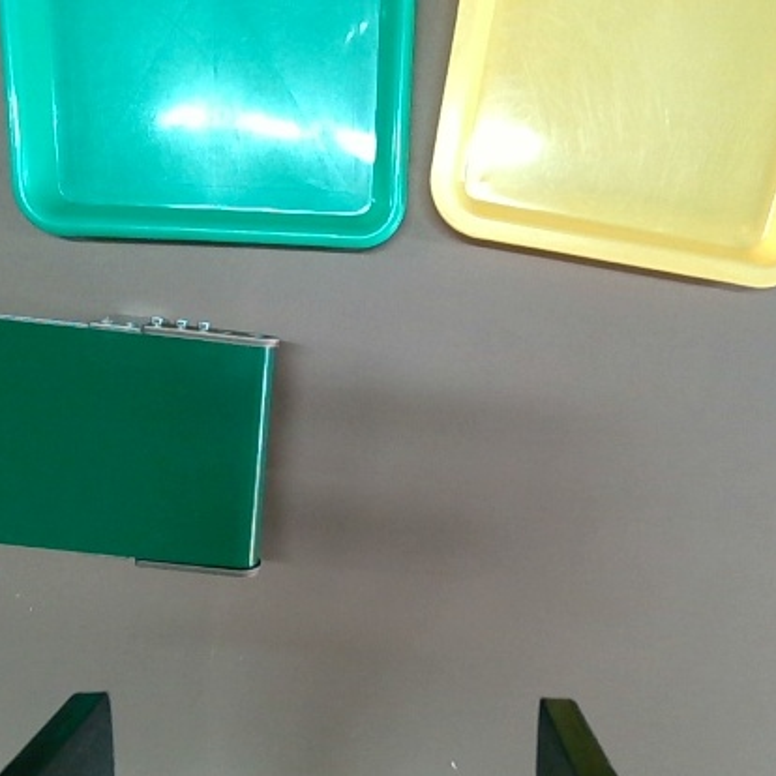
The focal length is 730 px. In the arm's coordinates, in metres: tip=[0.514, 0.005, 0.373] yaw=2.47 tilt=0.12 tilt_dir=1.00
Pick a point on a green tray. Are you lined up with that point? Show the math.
Green tray: at (173, 120)
Spot straight below the gripper: (353, 412)
Offset right in the picture ≈ -0.115 m
Offset up in the picture ≈ 0.197 m
Picture right, in the arm's axes = (cos(yaw), sin(yaw)) = (cos(2.47), sin(2.47)) = (-0.783, 0.622)
Picture up, in the arm's axes = (-sin(yaw), cos(yaw)) = (-0.622, -0.783)
Move = offset right × picture right + offset up × picture up = -0.115 × (-0.783, 0.622) + 0.197 × (-0.622, -0.783) = (-0.032, -0.226) m
Target = tip + move = (0.514, 0.005) + (-0.032, -0.226) = (0.482, -0.221) m
Length of the move = √((-0.032)² + (-0.226)²) = 0.228 m
Lined up (within 0.02 m)? 0.228 ≥ 0.02, so no
